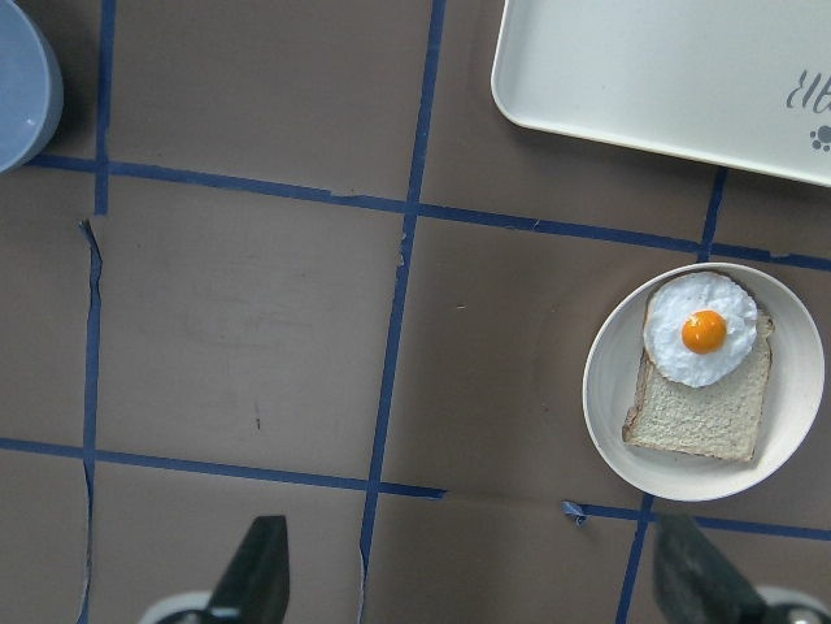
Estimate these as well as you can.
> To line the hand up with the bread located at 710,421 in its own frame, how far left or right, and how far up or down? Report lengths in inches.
Move 9.0 in to the right and 2.6 in down.
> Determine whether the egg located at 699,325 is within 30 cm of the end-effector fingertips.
no
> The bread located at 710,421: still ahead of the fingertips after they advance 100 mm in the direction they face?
yes
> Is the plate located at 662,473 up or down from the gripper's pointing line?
In the gripper frame, the vertical direction toward the plate located at 662,473 is down.
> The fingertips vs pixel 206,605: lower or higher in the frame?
In the frame, the fingertips appear higher than pixel 206,605.
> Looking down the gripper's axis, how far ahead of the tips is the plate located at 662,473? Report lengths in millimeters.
339 mm in the pointing direction.
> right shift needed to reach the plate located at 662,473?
yes
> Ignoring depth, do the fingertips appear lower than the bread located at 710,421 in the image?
Yes.
